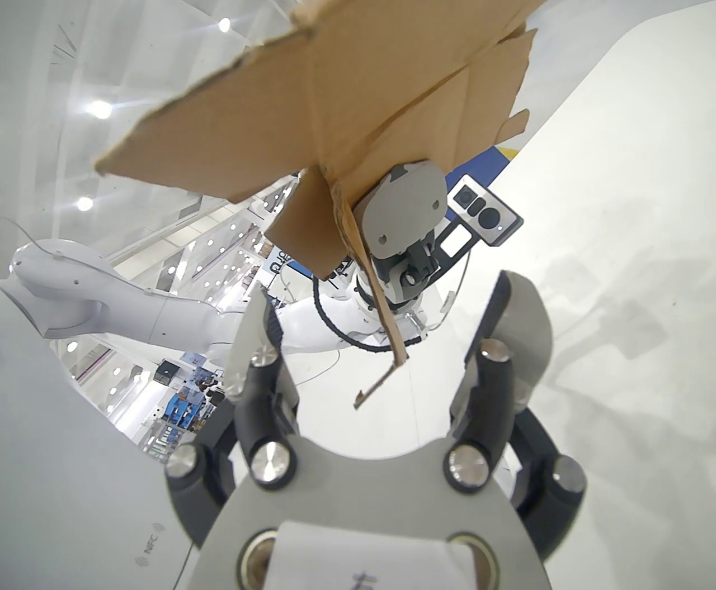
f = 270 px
The white label at x=362, y=565 — depth? (in inches)
1.6
Find the depth of the grey housing at x=149, y=550. (in inches)
8.6
How far is the point at x=474, y=202 from me, looking through this camera? (in inches)
9.3
Which of the point at x=512, y=266 and the point at x=521, y=161 is the camera farther from?
point at x=521, y=161
